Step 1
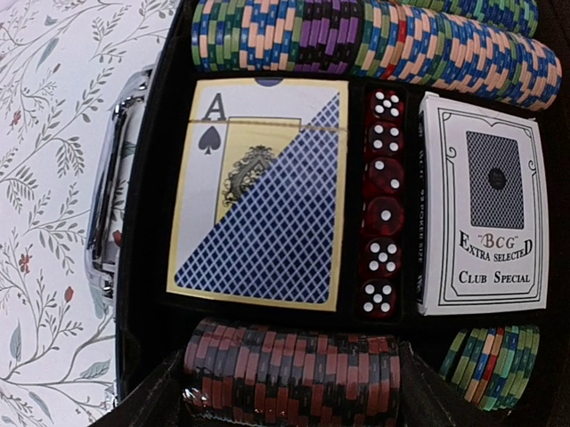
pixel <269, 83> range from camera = 11.6 cm
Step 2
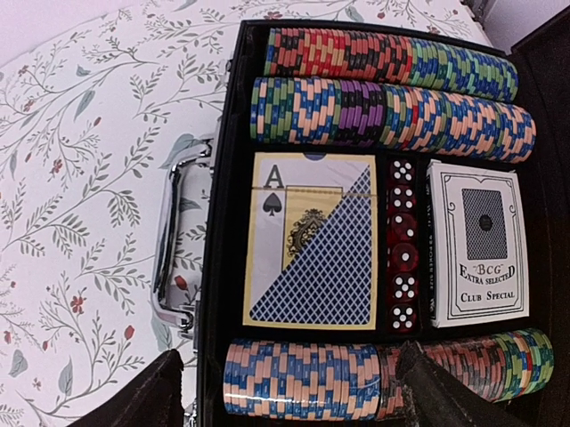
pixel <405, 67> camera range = 15.9 cm
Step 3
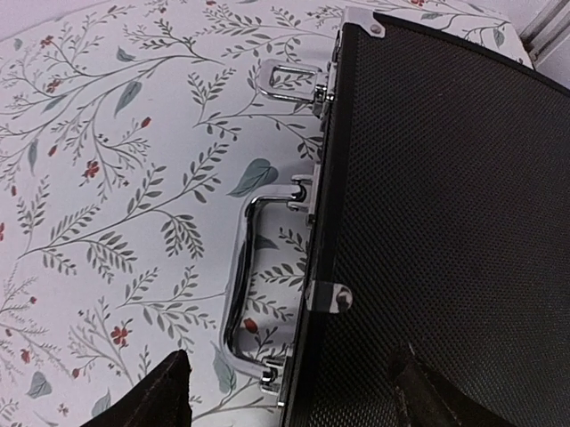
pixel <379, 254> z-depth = 11.1 cm
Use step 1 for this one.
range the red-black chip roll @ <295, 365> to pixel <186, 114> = 10.3 cm
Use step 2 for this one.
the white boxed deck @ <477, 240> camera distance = 14.3 cm
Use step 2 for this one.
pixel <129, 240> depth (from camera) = 18.0 cm
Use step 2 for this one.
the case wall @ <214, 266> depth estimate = 13.9 cm
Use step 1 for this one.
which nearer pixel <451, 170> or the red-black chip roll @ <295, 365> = the red-black chip roll @ <295, 365>
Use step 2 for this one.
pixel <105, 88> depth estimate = 21.4 cm
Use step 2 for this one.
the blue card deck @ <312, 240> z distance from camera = 14.6 cm
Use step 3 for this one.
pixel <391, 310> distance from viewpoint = 10.7 cm
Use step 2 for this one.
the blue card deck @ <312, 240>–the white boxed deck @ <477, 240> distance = 9.1 cm
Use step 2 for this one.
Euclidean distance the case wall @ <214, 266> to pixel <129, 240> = 8.0 cm
